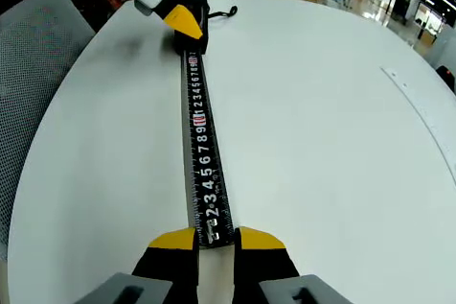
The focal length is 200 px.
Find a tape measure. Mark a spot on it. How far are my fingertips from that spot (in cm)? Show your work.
Where the fingertips would meet: pixel (223, 220), depth ~ 12.5 cm
Tape measure: pixel (202, 159), depth ~ 14.4 cm
Ahead = object depth - fingertip depth = 14.4 - 12.5 = 1.9 cm
Right of the fingertips ~ -1.4 cm
Down from the fingertips ~ -3.9 cm
Straight-line distance = sqrt(ahead**2 + right**2 + down**2) = sqrt(1.9**2 + (-1.4)**2 + (-3.9)**2) = 4.6 cm
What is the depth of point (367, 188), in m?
0.15
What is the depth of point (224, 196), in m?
0.12
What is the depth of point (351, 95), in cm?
23.0
